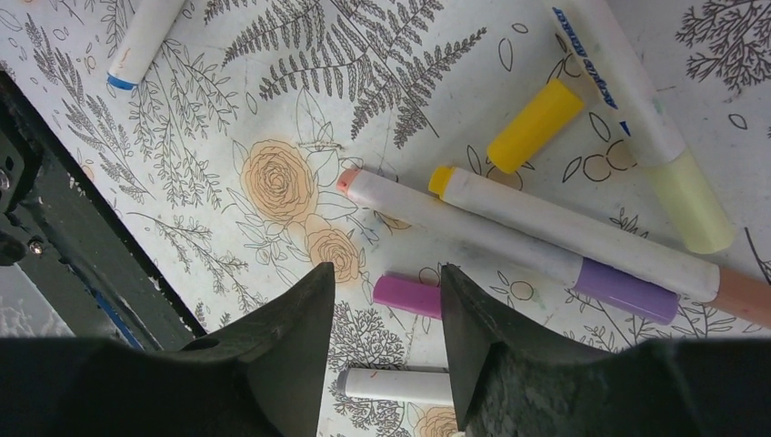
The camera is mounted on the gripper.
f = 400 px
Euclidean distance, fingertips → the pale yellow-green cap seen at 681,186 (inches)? 3.8 in
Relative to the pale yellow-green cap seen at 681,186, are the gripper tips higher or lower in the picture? lower
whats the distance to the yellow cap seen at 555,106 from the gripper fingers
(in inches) 3.1 in
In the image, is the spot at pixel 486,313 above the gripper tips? no
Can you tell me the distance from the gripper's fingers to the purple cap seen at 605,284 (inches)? 2.9 in
